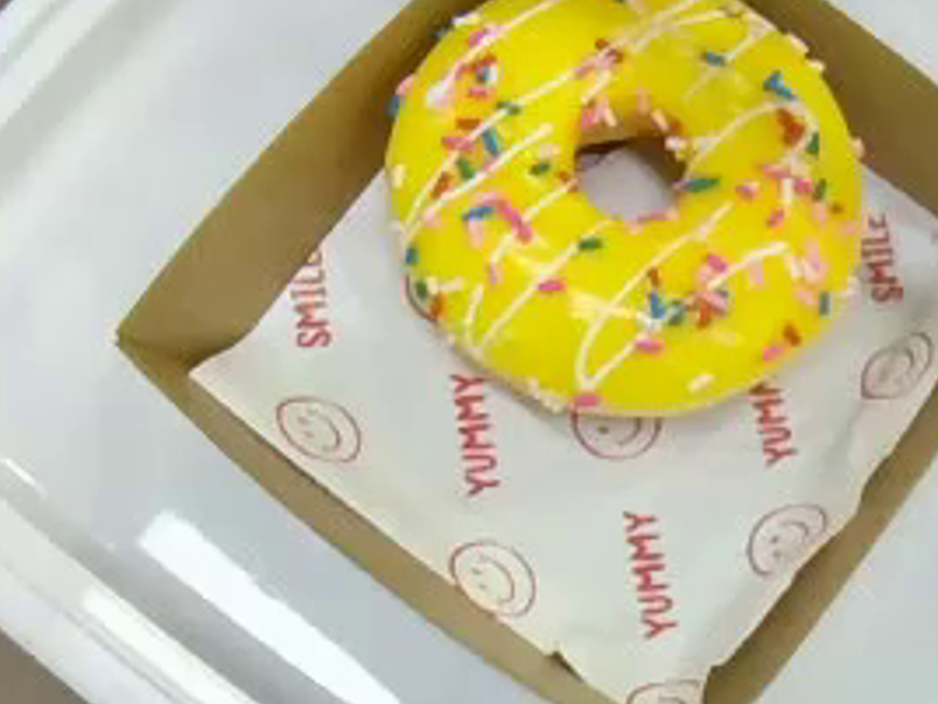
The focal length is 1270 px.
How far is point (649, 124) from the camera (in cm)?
24.3
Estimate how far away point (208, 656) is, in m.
0.23
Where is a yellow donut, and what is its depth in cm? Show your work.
Position in the image: (659, 313)
Edges: (393, 189), (859, 189)
Size in pixels = 859 - 393 = 466 px
Real size ≈ 9.0 cm
Distance = focal length × real size / size in pixels = 1270 × 9.0 / 466 = 24.5 cm
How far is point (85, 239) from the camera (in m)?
0.24
